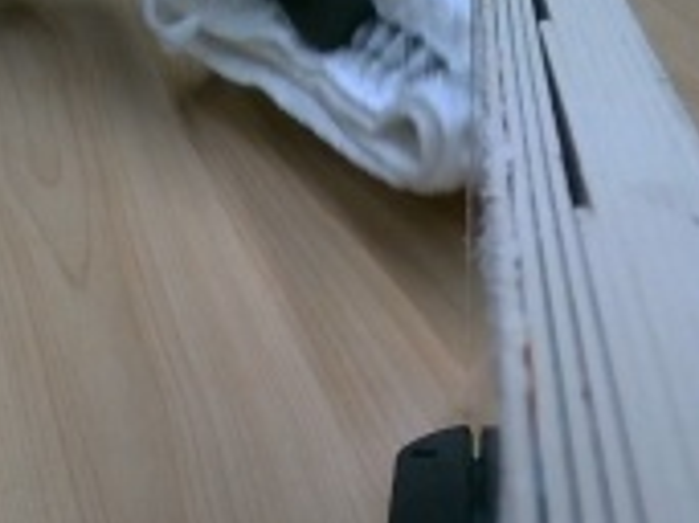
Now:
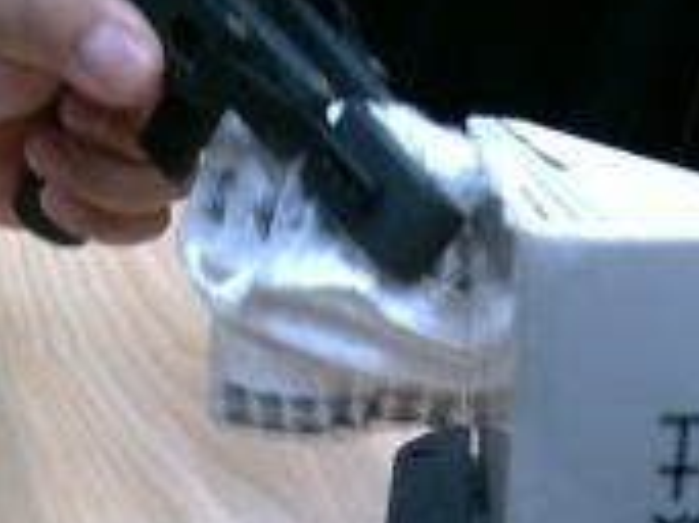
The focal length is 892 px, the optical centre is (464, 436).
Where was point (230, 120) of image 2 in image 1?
out of view
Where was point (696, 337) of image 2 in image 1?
moved
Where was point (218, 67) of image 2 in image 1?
out of view
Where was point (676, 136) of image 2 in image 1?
out of view
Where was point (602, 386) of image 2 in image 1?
moved
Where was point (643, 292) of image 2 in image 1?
moved
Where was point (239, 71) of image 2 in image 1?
out of view
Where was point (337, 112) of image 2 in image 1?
out of view
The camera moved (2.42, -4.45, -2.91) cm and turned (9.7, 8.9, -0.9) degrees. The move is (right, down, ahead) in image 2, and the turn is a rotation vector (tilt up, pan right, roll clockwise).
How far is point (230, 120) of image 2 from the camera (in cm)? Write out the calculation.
In image 1: out of view, so can't triangulate
Depth by eye ≈ 21.7 cm
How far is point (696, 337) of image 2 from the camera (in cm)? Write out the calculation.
In image 1: it moved, so can't triangulate
Depth by eye ≈ 4.5 cm
